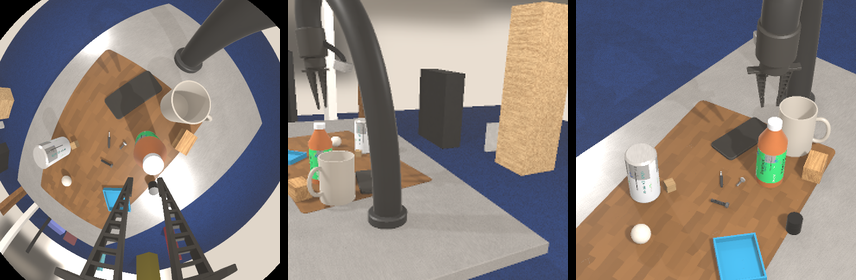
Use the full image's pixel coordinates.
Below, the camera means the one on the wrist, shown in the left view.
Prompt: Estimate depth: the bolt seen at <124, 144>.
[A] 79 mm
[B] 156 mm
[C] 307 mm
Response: C

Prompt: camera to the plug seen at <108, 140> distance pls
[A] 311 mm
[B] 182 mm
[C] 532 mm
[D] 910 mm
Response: A

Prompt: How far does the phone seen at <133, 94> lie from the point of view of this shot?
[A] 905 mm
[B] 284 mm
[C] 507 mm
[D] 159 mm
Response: B

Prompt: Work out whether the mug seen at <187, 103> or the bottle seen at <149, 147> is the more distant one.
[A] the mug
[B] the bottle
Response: A

